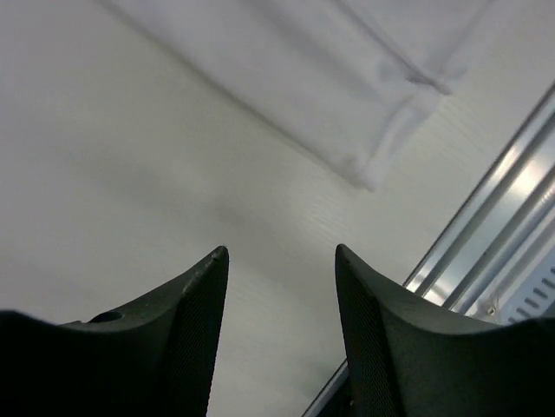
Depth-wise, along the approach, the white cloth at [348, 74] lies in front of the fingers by 141 millimetres.
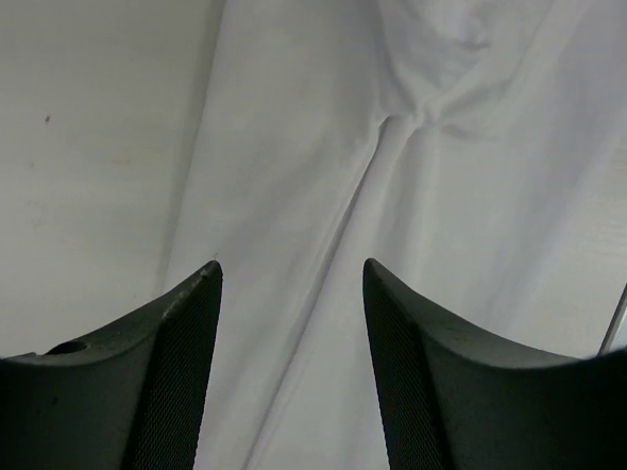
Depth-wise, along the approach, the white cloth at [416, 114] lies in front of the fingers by 102 millimetres.
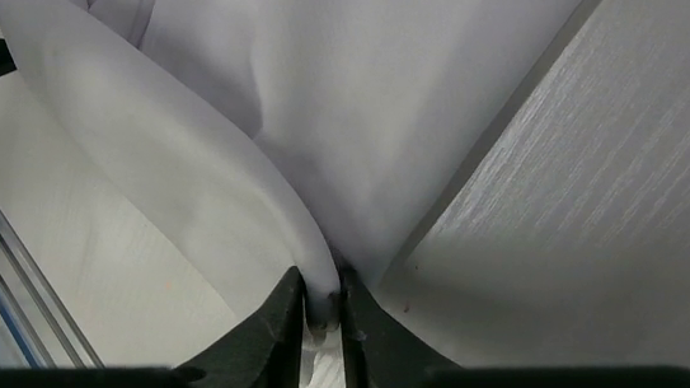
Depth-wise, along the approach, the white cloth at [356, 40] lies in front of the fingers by 44 millimetres.
